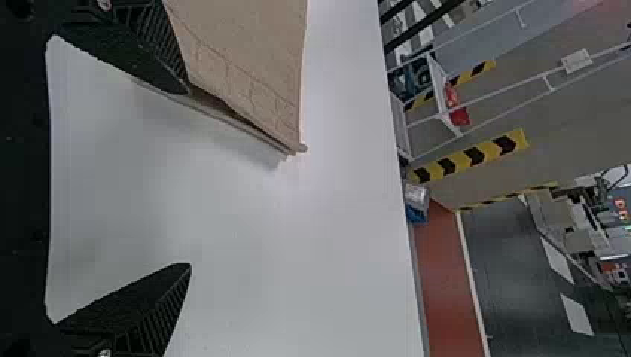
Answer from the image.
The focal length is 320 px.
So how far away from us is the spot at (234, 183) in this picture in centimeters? 26.5
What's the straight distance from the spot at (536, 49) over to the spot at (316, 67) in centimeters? 226.2
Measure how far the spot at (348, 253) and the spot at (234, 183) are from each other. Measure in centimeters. 14.6
